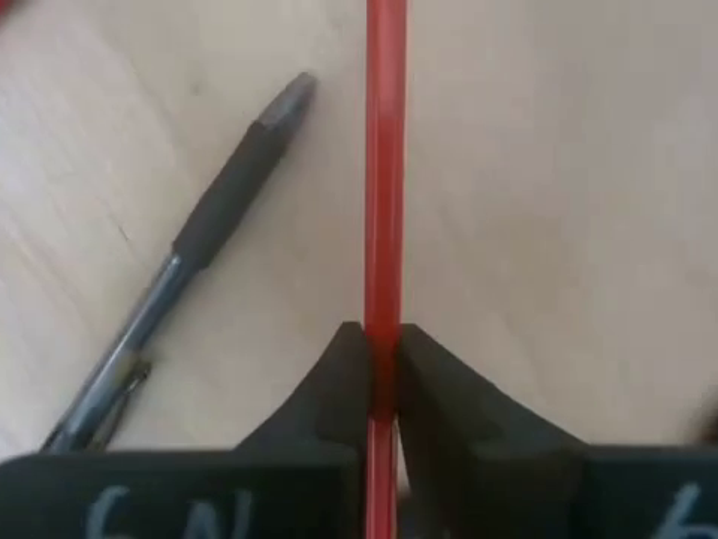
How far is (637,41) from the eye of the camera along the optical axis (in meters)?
0.121

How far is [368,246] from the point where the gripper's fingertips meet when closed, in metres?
0.024

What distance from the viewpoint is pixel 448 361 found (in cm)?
8.3

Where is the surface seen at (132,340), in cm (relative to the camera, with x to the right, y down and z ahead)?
(-6.4, 2.0, 13.4)

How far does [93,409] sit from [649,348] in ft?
0.528

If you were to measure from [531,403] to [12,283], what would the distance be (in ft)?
0.504

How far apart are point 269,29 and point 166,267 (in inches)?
2.67

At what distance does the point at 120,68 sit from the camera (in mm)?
120

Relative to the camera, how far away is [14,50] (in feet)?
0.388

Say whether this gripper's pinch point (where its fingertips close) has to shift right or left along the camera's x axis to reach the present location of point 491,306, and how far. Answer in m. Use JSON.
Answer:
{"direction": "right", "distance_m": 0.031}

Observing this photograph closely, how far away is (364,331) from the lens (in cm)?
9.6

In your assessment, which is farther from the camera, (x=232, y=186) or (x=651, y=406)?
(x=651, y=406)

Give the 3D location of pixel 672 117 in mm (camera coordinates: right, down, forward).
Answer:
(80, -39, 125)

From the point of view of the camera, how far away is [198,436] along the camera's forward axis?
0.144m

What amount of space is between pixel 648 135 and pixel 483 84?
4.5 centimetres

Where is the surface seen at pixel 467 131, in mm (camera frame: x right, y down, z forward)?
(28, -36, 125)

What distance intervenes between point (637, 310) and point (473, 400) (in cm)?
9.2

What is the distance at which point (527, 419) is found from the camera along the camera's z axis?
6.4 cm

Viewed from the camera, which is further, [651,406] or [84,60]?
[651,406]

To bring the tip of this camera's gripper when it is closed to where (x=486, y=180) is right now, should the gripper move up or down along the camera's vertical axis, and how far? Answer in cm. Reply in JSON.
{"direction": "up", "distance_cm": 4.1}

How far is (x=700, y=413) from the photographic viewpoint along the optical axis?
14.5 cm

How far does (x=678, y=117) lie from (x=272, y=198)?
10.7 cm

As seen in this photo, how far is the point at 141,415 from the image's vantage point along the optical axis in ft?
0.467

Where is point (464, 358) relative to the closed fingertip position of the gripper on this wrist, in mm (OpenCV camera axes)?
(24, 8, 31)
